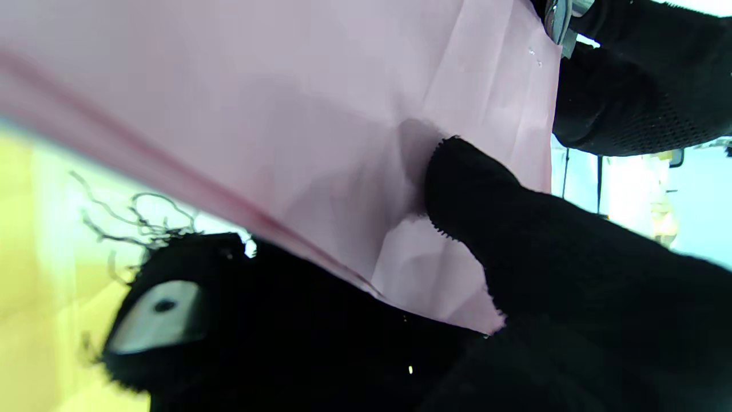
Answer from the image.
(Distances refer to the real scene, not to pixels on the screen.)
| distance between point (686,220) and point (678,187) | 286 millimetres. |
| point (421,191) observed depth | 95 millimetres. |
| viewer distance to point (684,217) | 2507 millimetres. |
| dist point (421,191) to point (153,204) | 397 millimetres. |
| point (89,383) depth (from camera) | 330 millimetres. |
